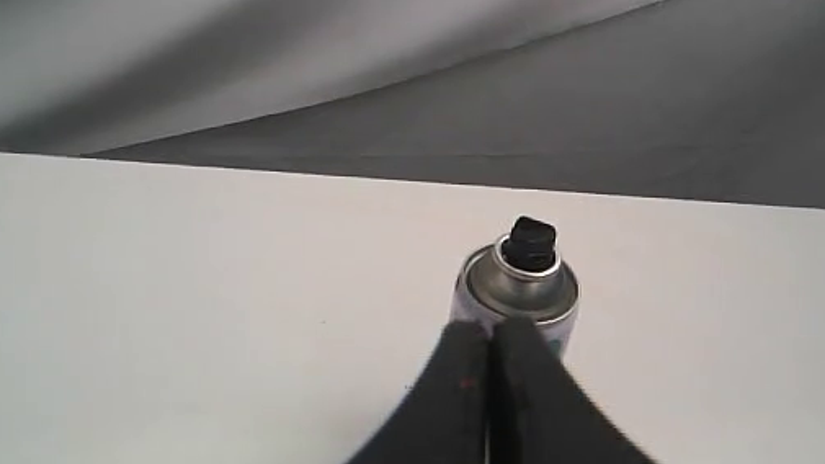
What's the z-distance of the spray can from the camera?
36.0 centimetres
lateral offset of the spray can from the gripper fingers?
Right by 1.3 centimetres
